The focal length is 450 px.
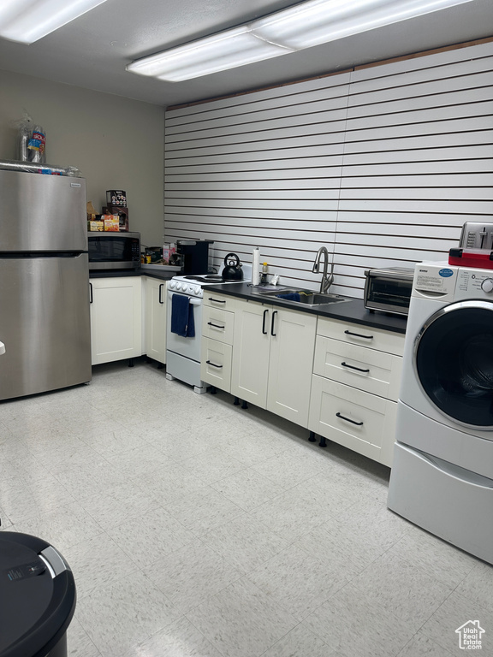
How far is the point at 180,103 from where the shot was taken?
484cm

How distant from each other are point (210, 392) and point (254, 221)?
1633 millimetres

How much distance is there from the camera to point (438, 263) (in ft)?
7.11

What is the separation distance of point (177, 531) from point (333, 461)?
1181mm

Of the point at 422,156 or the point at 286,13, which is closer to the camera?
the point at 286,13

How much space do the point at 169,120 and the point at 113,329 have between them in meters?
2.49

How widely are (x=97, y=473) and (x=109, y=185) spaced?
3179mm

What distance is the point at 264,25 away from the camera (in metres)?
2.51

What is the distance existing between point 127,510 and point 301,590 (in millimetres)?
979

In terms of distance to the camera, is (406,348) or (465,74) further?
(465,74)

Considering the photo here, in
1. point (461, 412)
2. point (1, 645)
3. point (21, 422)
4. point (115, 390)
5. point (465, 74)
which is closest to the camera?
point (1, 645)

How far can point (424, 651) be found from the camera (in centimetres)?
162

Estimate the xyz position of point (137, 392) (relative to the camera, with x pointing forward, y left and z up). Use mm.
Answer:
(3957, 956, -559)

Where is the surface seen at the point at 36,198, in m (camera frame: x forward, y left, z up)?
(3.39, 1.58, 0.98)

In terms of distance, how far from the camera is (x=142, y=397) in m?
3.85

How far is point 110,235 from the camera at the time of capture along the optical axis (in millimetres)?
4277

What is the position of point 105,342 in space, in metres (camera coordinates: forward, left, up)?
(4.25, 1.32, -0.13)

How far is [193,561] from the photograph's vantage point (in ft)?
6.61

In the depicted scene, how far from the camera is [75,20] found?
282cm

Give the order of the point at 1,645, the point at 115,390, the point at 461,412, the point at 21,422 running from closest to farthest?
1. the point at 1,645
2. the point at 461,412
3. the point at 21,422
4. the point at 115,390

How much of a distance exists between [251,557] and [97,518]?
2.64 feet

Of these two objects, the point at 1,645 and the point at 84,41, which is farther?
the point at 84,41

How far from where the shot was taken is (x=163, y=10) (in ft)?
8.76
